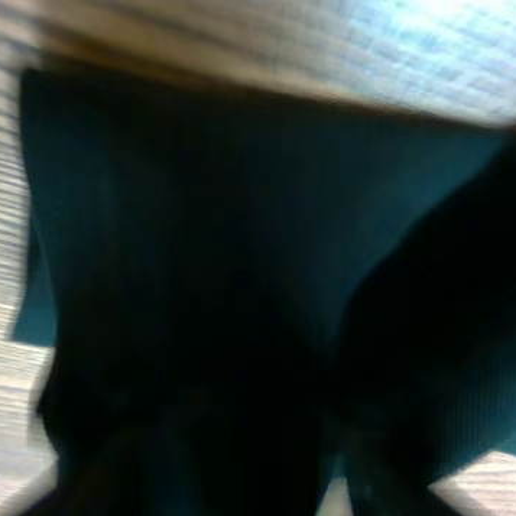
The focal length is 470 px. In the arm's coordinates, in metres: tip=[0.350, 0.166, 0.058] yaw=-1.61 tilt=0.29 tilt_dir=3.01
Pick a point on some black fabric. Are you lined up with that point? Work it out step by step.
Black fabric: pixel (312, 262)
Where the gripper would land: (253, 228)
Offset right in the picture ≈ 0.020 m
Offset up in the picture ≈ -0.013 m
Picture right, in the arm's axes = (cos(yaw), sin(yaw)) = (cos(-1.61), sin(-1.61)) = (-0.039, -0.999)
Picture up, in the arm's axes = (-sin(yaw), cos(yaw)) = (0.999, -0.039)
Move = offset right · picture right + offset up · picture up = 0.020 · (-0.039, -0.999) + (-0.013) · (0.999, -0.039) = (-0.014, -0.019) m
Target = tip + move = (0.350, 0.166) + (-0.014, -0.019) = (0.336, 0.147) m
Distance to move = √((-0.014)² + (-0.019)²) = 0.024 m
Lined up (within 0.02 m)? 0.024 ≥ 0.02, so no
